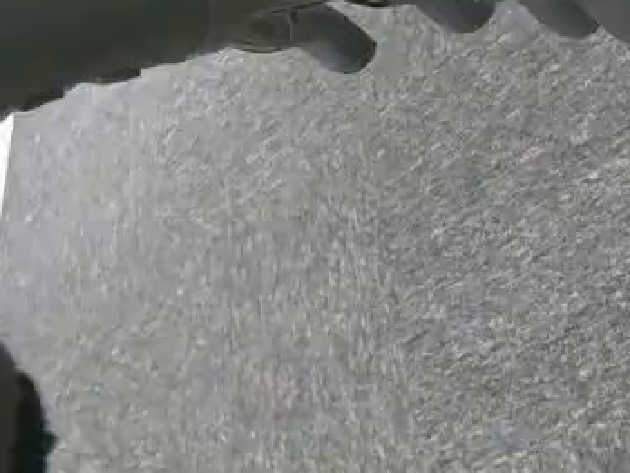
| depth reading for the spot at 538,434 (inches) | 23.8 |
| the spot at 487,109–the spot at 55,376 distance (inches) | 36.1 |
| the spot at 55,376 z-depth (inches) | 53.8 |
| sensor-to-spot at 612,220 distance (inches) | 23.6 |
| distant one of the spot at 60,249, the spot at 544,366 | spot at 60,249 |
